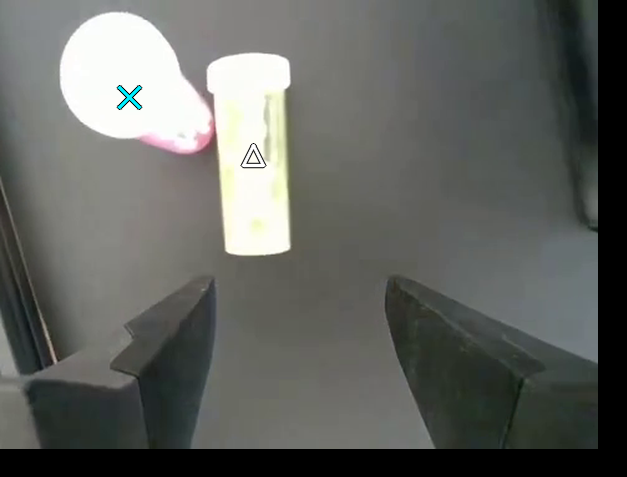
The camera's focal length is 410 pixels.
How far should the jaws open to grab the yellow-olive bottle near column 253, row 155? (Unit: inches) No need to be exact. That'd be about 1 inch.
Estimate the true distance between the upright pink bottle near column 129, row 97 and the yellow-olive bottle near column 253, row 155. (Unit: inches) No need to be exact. Straight line: 2 inches.
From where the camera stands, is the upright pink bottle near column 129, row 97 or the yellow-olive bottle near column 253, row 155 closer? The upright pink bottle sits closer.
